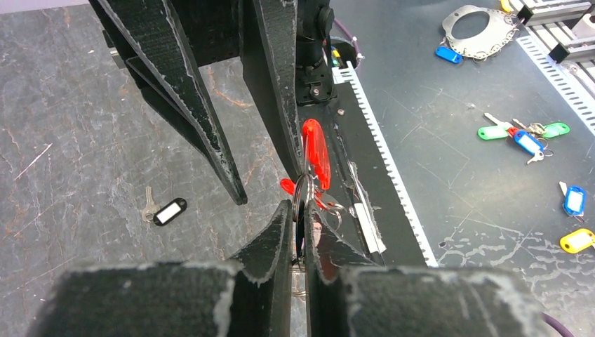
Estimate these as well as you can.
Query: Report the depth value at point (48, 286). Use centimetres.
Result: 37
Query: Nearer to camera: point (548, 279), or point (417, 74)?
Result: point (548, 279)
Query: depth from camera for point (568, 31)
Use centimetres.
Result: 60
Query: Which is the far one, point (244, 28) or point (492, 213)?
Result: point (492, 213)
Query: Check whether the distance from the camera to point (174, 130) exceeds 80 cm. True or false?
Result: false
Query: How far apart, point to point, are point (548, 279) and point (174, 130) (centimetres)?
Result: 56
